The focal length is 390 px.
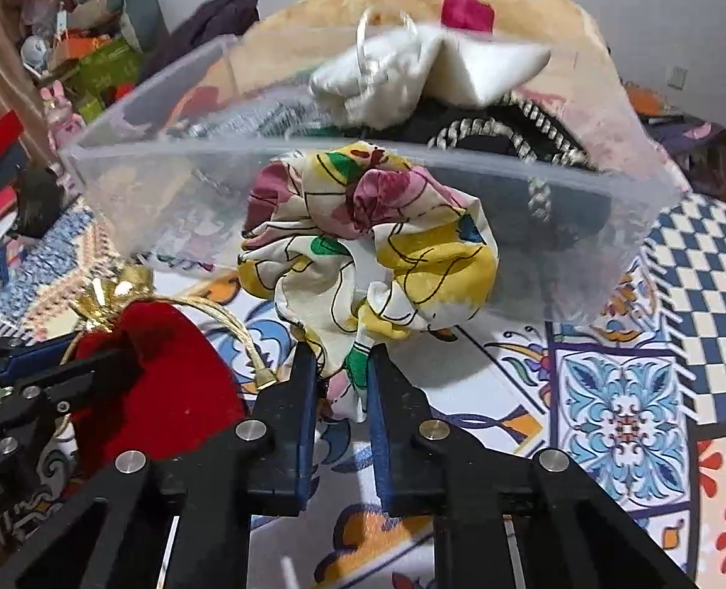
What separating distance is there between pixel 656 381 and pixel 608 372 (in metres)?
0.03

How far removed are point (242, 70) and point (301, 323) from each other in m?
0.23

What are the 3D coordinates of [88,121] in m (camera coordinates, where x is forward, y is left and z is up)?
(0.776, 0.734, 0.454)

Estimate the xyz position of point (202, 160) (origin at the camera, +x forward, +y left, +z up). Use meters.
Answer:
(0.123, 0.056, 0.047)

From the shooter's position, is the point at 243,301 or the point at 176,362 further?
the point at 243,301

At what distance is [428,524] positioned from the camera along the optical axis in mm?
107

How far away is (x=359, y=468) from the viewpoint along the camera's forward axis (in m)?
0.12

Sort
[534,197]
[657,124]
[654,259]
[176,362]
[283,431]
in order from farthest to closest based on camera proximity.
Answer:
1. [657,124]
2. [654,259]
3. [176,362]
4. [534,197]
5. [283,431]

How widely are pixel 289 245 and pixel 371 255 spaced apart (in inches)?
0.93

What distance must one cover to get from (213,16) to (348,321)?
88.1cm

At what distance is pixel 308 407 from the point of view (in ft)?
0.30

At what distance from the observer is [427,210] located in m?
0.10

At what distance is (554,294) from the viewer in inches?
5.26

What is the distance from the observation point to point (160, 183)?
140 mm

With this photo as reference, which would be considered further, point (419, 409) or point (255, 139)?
point (255, 139)

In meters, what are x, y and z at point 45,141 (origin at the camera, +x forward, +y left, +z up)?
(1.170, 1.376, 0.639)

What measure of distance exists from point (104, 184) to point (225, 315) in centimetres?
8.7

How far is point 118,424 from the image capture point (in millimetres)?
128

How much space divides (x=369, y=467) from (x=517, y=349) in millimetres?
71

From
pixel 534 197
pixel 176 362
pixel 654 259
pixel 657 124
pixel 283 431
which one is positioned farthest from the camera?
pixel 657 124

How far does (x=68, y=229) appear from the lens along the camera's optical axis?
0.22m

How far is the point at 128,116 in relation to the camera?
167 mm

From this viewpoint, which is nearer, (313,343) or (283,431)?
(283,431)
